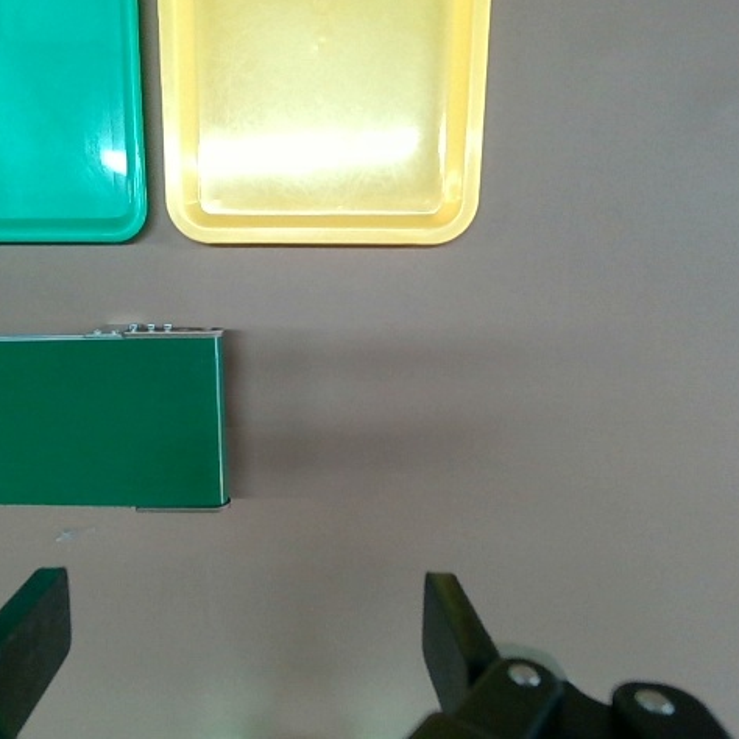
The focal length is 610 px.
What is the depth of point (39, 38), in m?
0.516
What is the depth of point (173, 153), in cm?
51.2
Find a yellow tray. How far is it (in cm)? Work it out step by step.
Position in the image: (325, 111)
Edge pixels: (164, 117), (482, 117)
Size in the image = 482 - 164 = 318 px
True size: about 26.4 cm
Depth = focal length * true size / size in the image = 610 * 26.4 / 318 = 50.6 cm
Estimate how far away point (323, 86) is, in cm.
51.5
